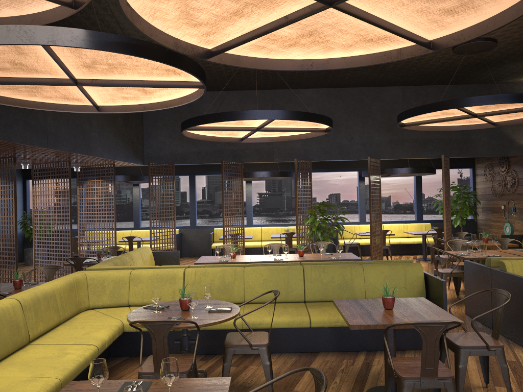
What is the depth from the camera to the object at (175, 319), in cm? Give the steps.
Edges: (167, 319), (185, 318)
Actual span parallel to the image plane ≈ 14.7 cm
Span in the image = √((185 − 167)² + (319 − 318)²) = 18 px
Focal length ≈ 450 px
Depth = focal length × actual span / span in the image = 450 × 14.7 / 18 = 367.5 cm
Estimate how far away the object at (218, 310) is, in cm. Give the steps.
Edges: (208, 310), (232, 309)
Actual span parallel to the image plane ≈ 21.6 cm
Span in the image = √((232 − 208)² + (310 − 309)²) = 24 px
Depth = focal length × actual span / span in the image = 450 × 21.6 / 24 = 405.0 cm
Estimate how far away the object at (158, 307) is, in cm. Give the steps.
Edges: (143, 307), (168, 307)
Actual span parallel to the image plane ≈ 24.0 cm
Span in the image = 168 − 143 = 25 px
Depth = focal length × actual span / span in the image = 450 × 24.0 / 25 = 432.0 cm
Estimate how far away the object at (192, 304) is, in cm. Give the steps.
Edges: (192, 292), (192, 318)
Actual span parallel to the image plane ≈ 22.5 cm
Span in the image = 318 − 292 = 26 px
Depth = focal length × actual span / span in the image = 450 × 22.5 / 26 = 389.4 cm
